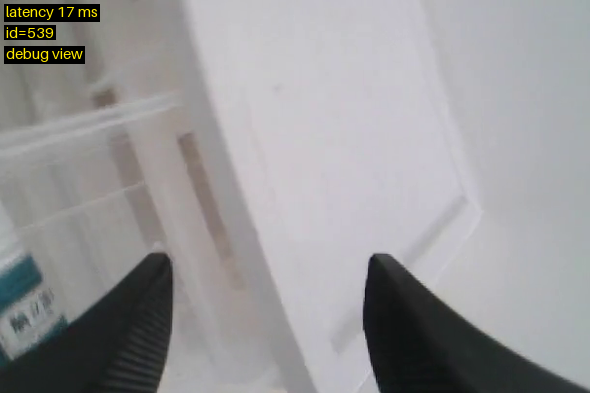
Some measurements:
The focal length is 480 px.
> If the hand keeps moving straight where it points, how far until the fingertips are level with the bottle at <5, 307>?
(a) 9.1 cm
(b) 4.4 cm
b
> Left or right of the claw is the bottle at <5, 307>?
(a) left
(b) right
a
